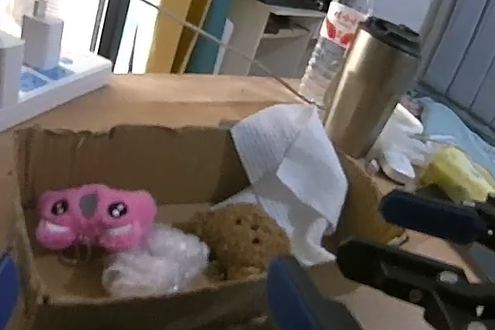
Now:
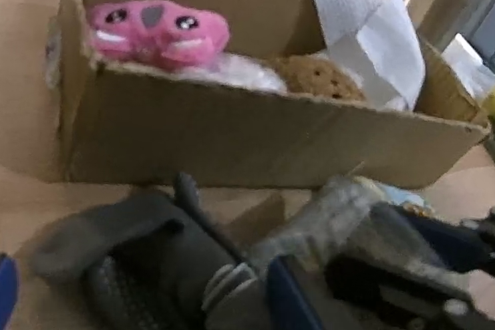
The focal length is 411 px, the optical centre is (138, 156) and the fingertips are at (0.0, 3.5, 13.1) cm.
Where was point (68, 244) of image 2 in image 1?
out of view
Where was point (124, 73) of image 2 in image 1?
[62, 305]
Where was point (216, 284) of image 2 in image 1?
out of view
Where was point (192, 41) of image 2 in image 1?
[123, 228]
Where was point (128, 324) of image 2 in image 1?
out of view
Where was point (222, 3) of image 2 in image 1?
[150, 171]
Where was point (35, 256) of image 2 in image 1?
out of view
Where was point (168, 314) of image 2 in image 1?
out of view
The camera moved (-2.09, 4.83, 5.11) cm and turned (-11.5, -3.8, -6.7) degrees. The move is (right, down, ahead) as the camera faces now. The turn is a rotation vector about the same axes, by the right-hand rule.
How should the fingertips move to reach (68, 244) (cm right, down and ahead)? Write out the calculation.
Same point in image 1: out of view, so can't triangulate
Estimated depth ≈ 13.2 cm
Right of the camera = (x - centre x) · depth / focal length = (68 - 138) · 13.2 / 411 = -2.2 cm
Down from the camera = (y - centre y) · depth / focal length = (244 - 156) · 13.2 / 411 = 2.8 cm
Offset = (right, down, depth) - fingertips = (-2.2, 2.8, 13.2) - (0.0, 3.5, 13.1) = (-2.2, -0.7, 0.1) cm
Would closing now pinch that exact spot? maybe
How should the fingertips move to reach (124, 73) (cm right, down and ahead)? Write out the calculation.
Same point in image 1: (62, 305)
Lens distortion: too large to triangulate
Estimated depth ≈ 11.7 cm
Right of the camera = (x - centre x) · depth / focal length = (124 - 138) · 11.7 / 411 = -0.4 cm
Down from the camera = (y - centre y) · depth / focal length = (73 - 156) · 11.7 / 411 = -2.4 cm
Offset = (right, down, depth) - fingertips = (-0.4, -2.4, 11.7) - (0.0, 3.5, 13.1) = (-0.4, -5.9, -1.4) cm
Would closing now pinch that exact spot? no
